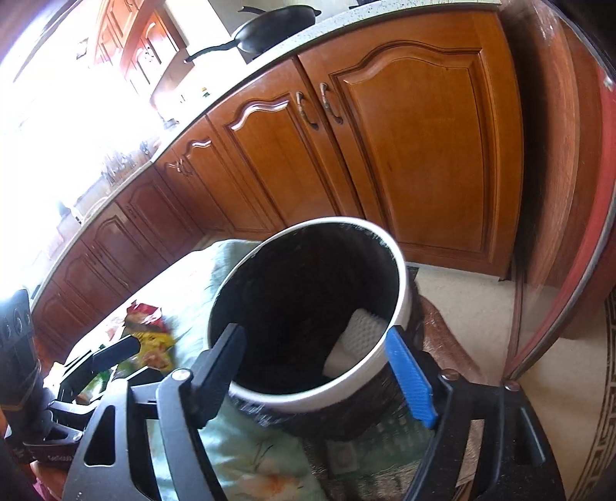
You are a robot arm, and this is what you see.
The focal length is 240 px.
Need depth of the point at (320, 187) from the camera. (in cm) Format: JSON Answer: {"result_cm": 71.1}
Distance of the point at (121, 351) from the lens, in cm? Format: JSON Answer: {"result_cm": 14.8}
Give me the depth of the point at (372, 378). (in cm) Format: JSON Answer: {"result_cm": 14.9}
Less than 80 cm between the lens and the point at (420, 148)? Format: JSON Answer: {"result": true}
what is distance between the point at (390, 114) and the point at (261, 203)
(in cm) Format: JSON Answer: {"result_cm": 64.9}
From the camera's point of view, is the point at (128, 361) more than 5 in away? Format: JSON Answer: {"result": true}
